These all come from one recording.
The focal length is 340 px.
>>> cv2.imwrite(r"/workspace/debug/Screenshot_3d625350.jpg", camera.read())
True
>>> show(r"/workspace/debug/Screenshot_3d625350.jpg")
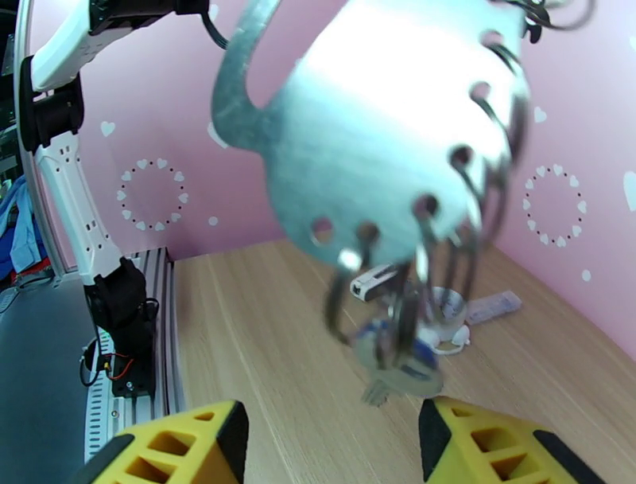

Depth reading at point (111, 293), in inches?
13.9 in.
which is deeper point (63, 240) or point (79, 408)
Point (63, 240).
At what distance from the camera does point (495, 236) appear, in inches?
29.3 in.
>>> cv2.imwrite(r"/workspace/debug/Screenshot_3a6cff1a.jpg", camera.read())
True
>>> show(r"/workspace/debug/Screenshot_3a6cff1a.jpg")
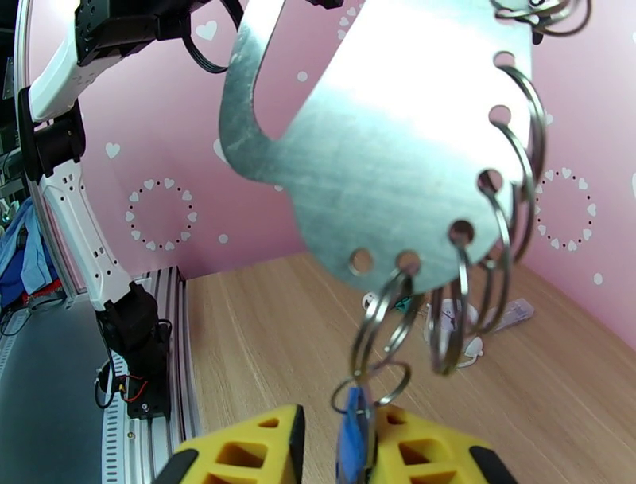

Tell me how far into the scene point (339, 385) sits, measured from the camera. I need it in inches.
16.5 in.
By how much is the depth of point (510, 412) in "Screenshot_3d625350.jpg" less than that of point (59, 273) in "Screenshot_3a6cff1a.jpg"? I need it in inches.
9.3 in.
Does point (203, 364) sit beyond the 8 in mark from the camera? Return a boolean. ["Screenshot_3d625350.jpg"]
True
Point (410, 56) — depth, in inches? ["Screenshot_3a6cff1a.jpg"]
1.9 in.
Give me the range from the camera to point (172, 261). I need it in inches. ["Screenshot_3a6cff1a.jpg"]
28.1 in.
